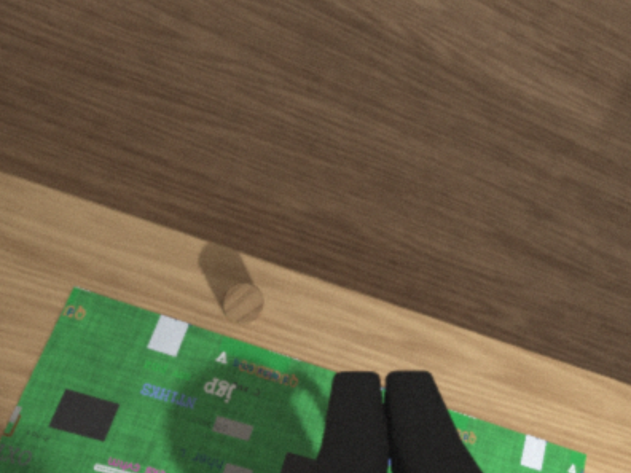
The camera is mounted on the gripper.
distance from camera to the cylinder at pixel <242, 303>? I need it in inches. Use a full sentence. The cylinder at pixel <242, 303> lies at roughly 15.7 in from the camera.
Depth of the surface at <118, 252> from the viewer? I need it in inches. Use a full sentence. The surface at <118, 252> is at a depth of 16.0 in.
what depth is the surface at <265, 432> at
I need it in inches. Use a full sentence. The range from the camera to the surface at <265, 432> is 16.2 in.
